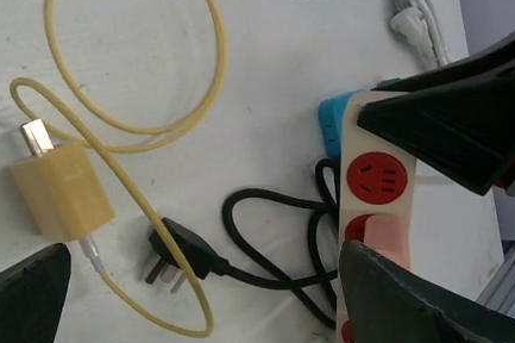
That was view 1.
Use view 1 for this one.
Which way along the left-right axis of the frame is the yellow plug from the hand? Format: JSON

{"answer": "left"}

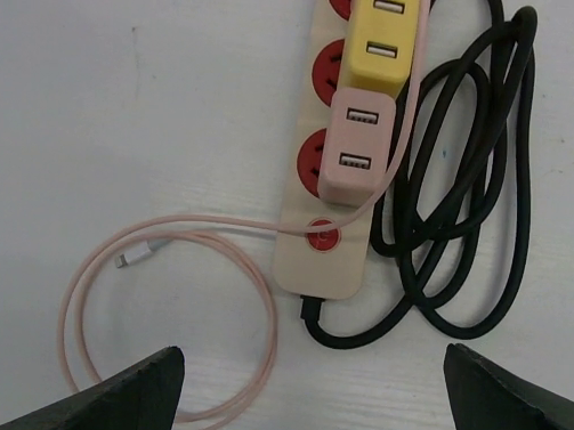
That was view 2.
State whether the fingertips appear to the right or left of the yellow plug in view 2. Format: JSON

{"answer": "left"}

